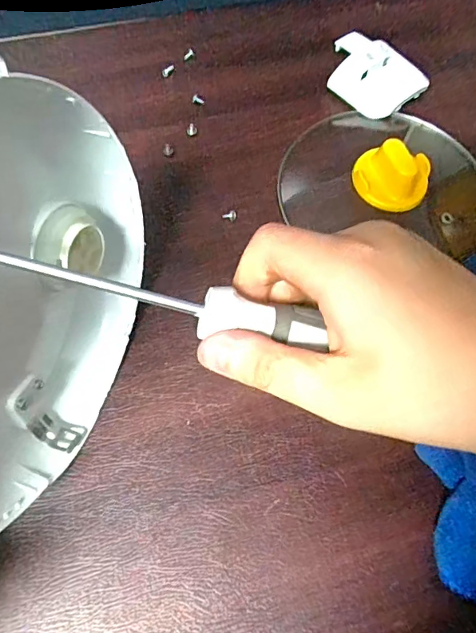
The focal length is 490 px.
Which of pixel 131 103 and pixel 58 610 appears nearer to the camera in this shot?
pixel 58 610

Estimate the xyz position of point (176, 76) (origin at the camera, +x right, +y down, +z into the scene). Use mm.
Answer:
(-55, -212, 436)

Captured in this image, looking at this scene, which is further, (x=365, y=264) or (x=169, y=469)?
(x=169, y=469)

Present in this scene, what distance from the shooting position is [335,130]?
1.355 ft

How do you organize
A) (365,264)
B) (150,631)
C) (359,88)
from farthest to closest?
(359,88)
(150,631)
(365,264)

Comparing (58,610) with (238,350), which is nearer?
(238,350)

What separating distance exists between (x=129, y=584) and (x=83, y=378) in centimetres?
12.3

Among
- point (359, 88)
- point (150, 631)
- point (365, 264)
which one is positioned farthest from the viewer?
point (359, 88)

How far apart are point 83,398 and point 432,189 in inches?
13.30

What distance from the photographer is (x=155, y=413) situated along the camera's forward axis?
31.3 cm

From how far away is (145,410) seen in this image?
1.030 feet

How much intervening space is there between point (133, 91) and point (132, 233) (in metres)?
0.20

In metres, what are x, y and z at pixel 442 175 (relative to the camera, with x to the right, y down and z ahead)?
(0.178, -0.123, 0.430)

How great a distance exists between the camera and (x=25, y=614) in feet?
0.89

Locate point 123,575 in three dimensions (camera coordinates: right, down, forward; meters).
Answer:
(-0.065, 0.146, 0.279)

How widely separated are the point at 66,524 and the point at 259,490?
11.4 cm

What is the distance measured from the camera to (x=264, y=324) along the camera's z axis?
0.615 feet

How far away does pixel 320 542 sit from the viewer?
0.29 metres

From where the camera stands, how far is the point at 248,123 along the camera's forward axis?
41.9cm

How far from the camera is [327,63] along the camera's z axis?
420 millimetres

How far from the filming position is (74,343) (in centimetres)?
31.2

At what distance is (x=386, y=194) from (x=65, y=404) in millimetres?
261
